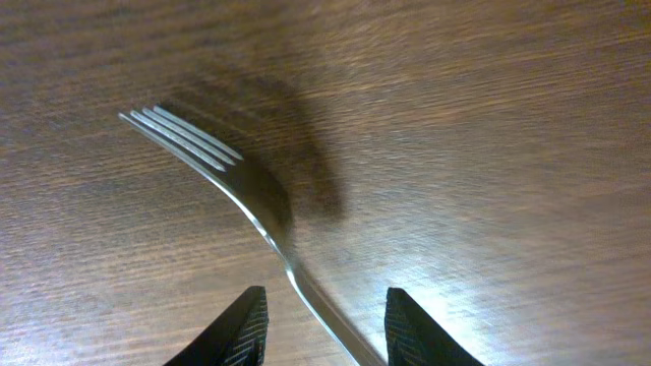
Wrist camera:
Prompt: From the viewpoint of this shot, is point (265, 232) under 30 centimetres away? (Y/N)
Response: Y

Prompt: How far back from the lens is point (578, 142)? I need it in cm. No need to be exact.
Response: That's 12 centimetres.

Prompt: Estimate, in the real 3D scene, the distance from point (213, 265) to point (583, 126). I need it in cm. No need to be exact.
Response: approx 15 centimetres

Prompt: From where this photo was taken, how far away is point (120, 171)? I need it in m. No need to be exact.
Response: It's roughly 0.12 metres from the lens.

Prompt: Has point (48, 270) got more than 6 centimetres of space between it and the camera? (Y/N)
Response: Y

